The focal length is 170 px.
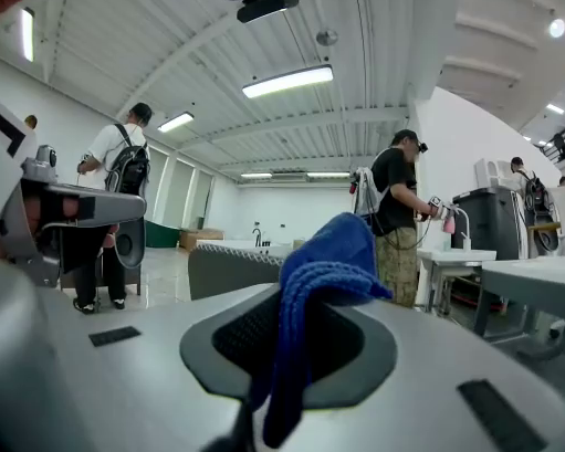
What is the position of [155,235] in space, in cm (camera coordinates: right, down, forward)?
(-315.9, 32.7, 371.7)

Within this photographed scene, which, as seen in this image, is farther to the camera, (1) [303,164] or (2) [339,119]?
(1) [303,164]

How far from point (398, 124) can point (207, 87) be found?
133.06 inches

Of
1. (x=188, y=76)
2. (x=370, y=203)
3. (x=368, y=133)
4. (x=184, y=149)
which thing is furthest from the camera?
(x=184, y=149)

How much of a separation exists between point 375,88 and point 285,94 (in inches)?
53.67

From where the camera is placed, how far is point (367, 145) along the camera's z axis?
3.176 m

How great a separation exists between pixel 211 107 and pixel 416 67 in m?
3.338

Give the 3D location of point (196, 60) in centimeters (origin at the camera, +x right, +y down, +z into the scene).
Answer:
(-125.2, -218.1, 150.2)

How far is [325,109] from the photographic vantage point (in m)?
2.343

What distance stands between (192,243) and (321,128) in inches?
162.88

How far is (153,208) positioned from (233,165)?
2.792m

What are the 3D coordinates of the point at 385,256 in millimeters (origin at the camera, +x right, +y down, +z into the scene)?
(681, 225, 1008)

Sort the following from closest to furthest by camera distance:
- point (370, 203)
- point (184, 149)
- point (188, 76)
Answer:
point (370, 203), point (188, 76), point (184, 149)

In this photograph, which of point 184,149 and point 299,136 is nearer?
point 299,136

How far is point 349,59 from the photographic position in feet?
4.289

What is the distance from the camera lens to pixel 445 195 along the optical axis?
138.1cm

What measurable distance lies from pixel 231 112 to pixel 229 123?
0.425 metres

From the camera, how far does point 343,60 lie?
1348 millimetres

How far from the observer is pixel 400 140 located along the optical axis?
1055mm

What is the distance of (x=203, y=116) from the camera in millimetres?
2860

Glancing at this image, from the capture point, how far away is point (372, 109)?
2.059 m

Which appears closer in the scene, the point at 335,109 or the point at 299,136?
the point at 335,109

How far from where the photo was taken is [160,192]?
426.2cm
